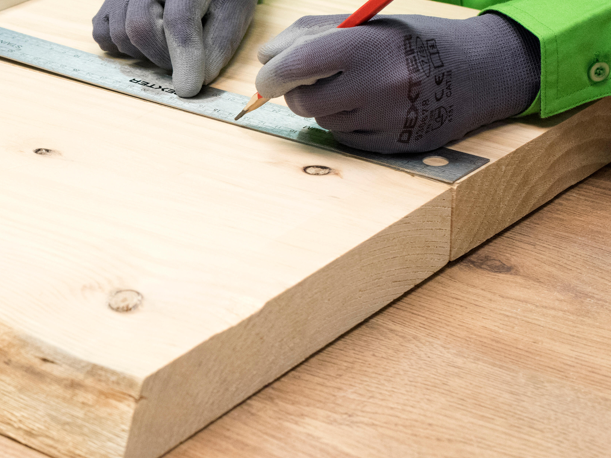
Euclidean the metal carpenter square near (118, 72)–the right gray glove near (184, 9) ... 46mm
